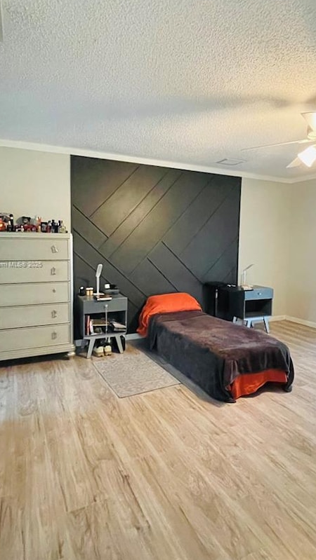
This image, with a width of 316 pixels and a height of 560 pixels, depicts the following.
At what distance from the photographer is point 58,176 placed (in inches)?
160

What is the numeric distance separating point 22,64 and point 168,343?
9.32ft

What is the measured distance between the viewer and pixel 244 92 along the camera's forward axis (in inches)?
93.7

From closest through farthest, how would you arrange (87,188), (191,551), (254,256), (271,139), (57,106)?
1. (191,551)
2. (57,106)
3. (271,139)
4. (87,188)
5. (254,256)

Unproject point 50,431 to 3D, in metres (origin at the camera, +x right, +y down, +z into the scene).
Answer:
(-0.76, 1.07, 2.41)

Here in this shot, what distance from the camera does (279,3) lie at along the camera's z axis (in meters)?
1.46

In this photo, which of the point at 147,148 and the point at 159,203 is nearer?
the point at 147,148

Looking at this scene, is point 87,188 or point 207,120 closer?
point 207,120

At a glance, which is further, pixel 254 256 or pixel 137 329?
pixel 254 256

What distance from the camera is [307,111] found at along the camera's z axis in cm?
265

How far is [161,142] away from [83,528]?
11.4 feet

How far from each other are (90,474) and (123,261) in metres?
2.90

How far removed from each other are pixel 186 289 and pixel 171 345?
1.49m

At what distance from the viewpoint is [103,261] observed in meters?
4.41

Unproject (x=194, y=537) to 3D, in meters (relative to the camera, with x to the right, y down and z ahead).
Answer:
(0.17, 1.18, 1.55)

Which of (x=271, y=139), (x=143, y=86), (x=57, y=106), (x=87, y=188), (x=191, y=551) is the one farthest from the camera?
(x=87, y=188)

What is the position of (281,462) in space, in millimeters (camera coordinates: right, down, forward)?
(770, 1127, 2035)

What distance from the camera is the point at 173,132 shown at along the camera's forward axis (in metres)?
3.31

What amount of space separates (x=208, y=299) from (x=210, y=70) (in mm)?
3535

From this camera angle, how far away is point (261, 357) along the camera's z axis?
9.71 ft

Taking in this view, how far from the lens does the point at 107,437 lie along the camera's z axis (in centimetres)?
232

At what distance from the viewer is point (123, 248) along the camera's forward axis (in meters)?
4.49

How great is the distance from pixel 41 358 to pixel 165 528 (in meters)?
2.70
